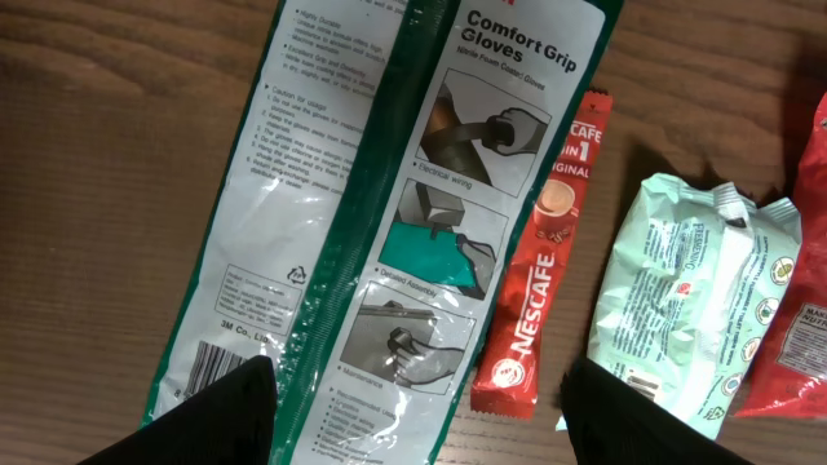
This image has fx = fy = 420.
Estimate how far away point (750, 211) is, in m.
0.188
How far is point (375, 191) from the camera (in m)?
0.179
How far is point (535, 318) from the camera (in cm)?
19.1
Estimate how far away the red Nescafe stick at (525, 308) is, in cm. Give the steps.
Real size: about 14.5 cm
Endpoints: (499, 415), (576, 111)
Size in pixels = sqrt((576 - 499)^2 + (415 - 111)^2) = 314 px
Depth = focal length * real size / size in pixels = 420 * 14.5 / 314 = 19.4 cm
